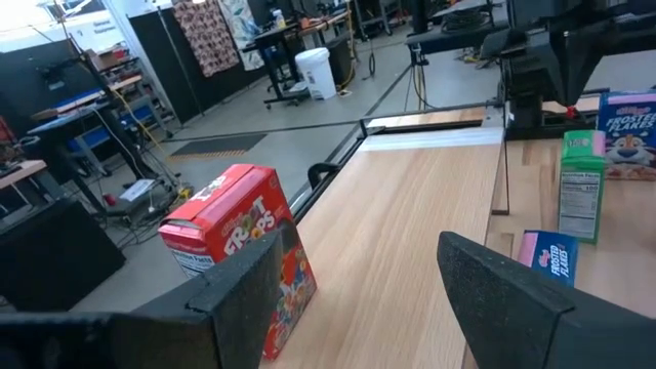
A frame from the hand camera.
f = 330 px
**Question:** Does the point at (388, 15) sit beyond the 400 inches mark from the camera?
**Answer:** no

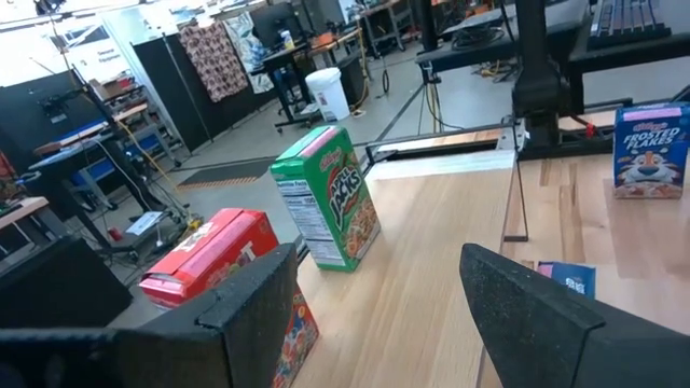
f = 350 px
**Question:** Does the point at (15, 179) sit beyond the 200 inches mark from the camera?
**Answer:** no

